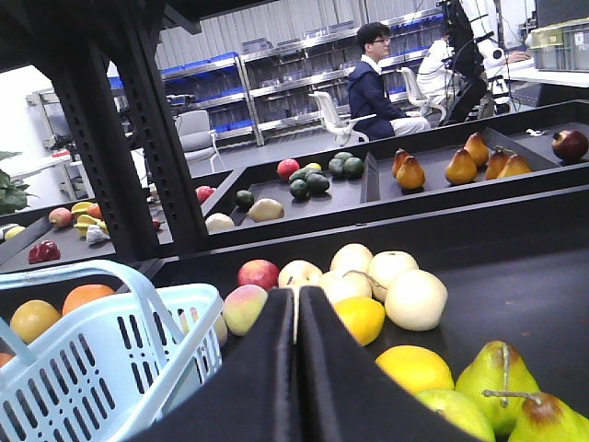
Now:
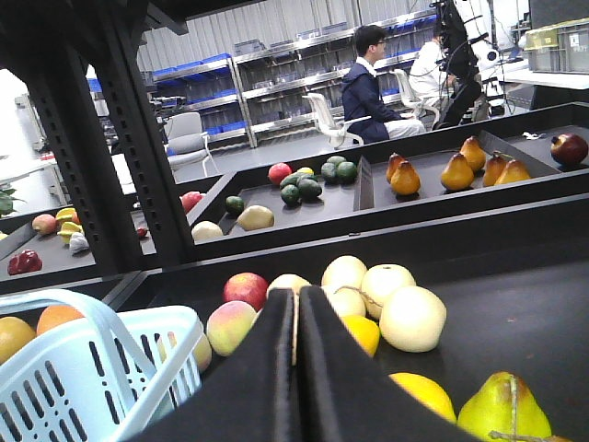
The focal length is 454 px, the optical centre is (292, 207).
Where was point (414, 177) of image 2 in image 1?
[419, 171]
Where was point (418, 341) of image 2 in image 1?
[420, 320]
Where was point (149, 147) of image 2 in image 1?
[167, 142]
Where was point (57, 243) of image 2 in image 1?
[73, 235]
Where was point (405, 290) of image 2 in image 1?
[408, 273]
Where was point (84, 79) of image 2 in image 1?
[105, 76]
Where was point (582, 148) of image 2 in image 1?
[582, 144]
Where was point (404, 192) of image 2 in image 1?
[409, 186]
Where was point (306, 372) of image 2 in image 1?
on the gripper
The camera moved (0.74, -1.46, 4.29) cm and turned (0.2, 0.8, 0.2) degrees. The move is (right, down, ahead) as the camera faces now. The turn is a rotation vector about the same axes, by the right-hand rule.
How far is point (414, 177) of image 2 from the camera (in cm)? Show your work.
In image 1: (419, 171)
Lens distortion: small
Without the rotation = (419, 171) rotated by (-0.2, -0.8, -0.2) degrees = (412, 172)
Shift in y = 172 - 177 = -5 px, too small to triangulate
Estimated depth ≈ 114.6 cm
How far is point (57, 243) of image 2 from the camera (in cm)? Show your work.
In image 1: (73, 235)
Lens distortion: small
Without the rotation = (73, 235) rotated by (-0.2, -0.8, -0.2) degrees = (65, 238)
Shift in x = 65 - 57 = 8 px, too small to triangulate
Estimated depth ≈ 153.0 cm
